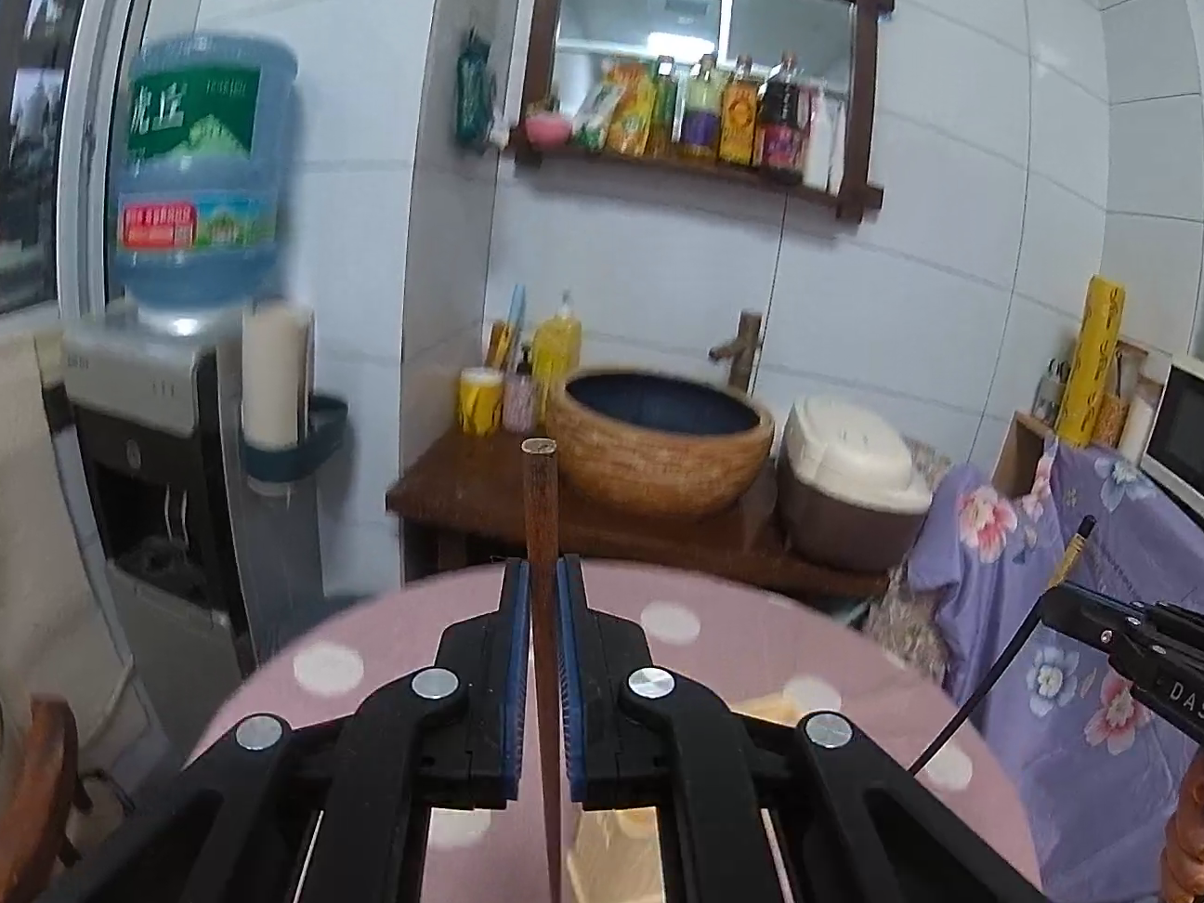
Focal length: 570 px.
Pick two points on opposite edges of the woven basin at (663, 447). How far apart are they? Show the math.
Real size ≈ 34.1 cm
Edge pixels: (546, 420), (761, 470)
Size in the image = √((761 - 546)² + (470 - 420)²) = 221 px
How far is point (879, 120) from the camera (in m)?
0.89
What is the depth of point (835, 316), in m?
1.05
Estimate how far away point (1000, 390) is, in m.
1.01
